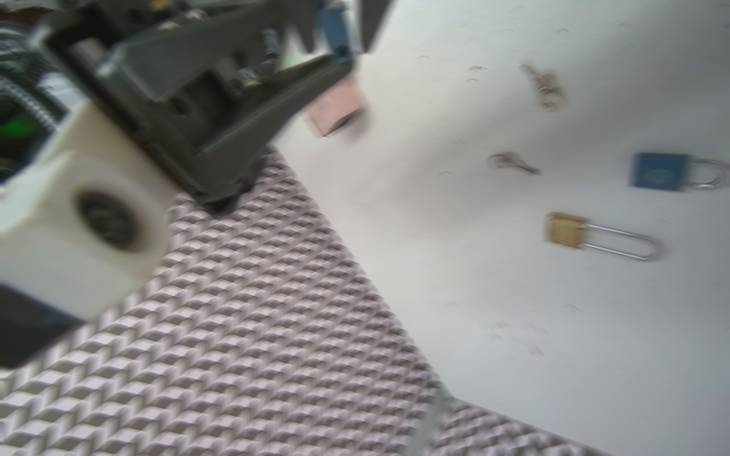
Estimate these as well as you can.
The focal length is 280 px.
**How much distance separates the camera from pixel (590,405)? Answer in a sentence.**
The distance between the lens and pixel (590,405) is 393 mm.

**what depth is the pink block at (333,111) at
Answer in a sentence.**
The camera depth at the pink block at (333,111) is 336 mm.

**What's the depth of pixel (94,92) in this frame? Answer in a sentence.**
Pixel (94,92) appears at a camera distance of 97 mm.

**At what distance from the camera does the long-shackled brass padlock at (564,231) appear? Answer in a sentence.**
Seen from the camera, the long-shackled brass padlock at (564,231) lies at a depth of 271 mm.

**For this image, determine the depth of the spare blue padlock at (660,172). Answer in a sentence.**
Measured from the camera, the spare blue padlock at (660,172) is 206 mm away.

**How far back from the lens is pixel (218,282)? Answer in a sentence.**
The z-distance from the camera to pixel (218,282) is 582 mm.

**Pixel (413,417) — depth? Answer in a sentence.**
The camera depth at pixel (413,417) is 685 mm.

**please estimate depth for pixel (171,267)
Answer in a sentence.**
The estimated depth of pixel (171,267) from the camera is 551 mm.

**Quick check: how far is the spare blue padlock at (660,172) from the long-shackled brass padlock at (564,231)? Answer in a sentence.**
The straight-line distance between the spare blue padlock at (660,172) and the long-shackled brass padlock at (564,231) is 77 mm.

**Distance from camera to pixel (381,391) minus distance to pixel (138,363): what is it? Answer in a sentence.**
Seen from the camera, pixel (381,391) lies further off than pixel (138,363) by about 173 mm.

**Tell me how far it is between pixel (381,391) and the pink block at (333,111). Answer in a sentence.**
In the real scene, pixel (381,391) and the pink block at (333,111) are separated by 588 mm, point to point.

